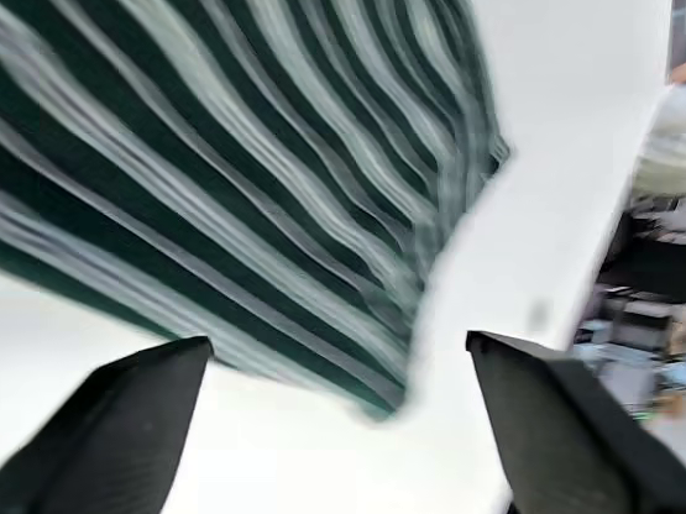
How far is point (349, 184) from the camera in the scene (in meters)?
0.210

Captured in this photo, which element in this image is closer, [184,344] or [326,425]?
[184,344]

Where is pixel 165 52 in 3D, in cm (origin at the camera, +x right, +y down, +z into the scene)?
(-6.4, -7.3, 14.7)

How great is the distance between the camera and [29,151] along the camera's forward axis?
0.123 metres

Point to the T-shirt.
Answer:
(207, 161)

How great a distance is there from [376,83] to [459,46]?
87 millimetres

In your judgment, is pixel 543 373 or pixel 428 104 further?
pixel 428 104

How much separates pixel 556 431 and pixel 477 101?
276 mm

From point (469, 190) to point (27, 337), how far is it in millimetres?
279

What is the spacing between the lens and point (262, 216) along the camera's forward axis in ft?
0.569

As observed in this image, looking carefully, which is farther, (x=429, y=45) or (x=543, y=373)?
(x=429, y=45)

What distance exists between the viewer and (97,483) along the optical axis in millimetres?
59

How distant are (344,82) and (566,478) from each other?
194mm

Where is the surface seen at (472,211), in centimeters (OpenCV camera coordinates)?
(10.7, -3.6, 31.3)

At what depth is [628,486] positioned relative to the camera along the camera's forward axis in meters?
0.047

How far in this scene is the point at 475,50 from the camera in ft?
0.911

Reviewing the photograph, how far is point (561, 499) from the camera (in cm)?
5.9

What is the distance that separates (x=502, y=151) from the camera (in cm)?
32.9
